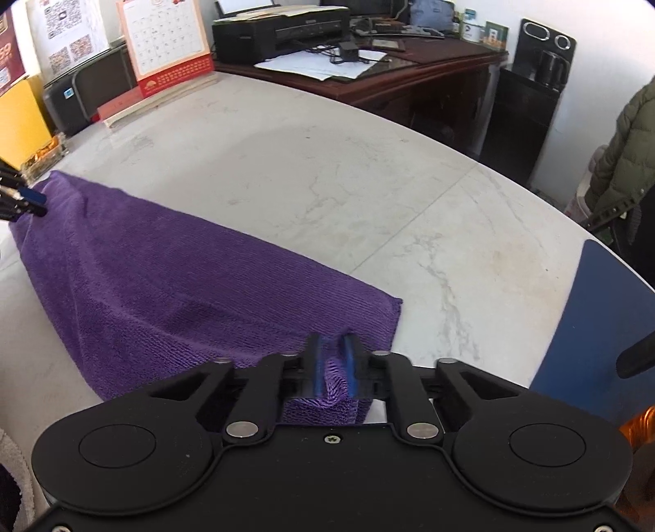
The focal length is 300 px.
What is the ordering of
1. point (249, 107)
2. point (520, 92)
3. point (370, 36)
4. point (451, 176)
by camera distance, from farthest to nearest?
point (520, 92)
point (370, 36)
point (249, 107)
point (451, 176)

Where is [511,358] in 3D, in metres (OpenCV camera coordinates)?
(0.122, 0.062, 0.176)

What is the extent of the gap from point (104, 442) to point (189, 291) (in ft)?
0.614

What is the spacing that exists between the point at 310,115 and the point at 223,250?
261 millimetres

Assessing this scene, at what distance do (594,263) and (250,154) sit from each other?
397 mm

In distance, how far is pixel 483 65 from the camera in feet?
3.125

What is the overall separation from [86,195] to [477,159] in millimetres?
1752

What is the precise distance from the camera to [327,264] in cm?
23.2

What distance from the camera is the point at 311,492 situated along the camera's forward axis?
4.0 cm

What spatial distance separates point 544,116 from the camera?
1.006 metres

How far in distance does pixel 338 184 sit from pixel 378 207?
4.9cm

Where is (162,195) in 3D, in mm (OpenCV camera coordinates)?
(-190, -80, 300)

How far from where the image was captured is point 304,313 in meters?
0.203

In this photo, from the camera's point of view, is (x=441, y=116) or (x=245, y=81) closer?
(x=245, y=81)

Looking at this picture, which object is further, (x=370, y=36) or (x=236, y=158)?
(x=370, y=36)

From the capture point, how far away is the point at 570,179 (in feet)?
4.042

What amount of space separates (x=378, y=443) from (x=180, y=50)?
0.700 meters

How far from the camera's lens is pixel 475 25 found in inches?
40.59

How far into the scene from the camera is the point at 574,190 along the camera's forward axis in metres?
1.239

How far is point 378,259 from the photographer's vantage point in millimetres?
234

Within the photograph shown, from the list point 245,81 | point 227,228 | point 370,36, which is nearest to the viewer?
point 227,228

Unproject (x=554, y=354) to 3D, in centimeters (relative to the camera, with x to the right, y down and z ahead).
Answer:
(16.2, 6.4, 17.3)

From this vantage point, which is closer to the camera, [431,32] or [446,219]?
[446,219]
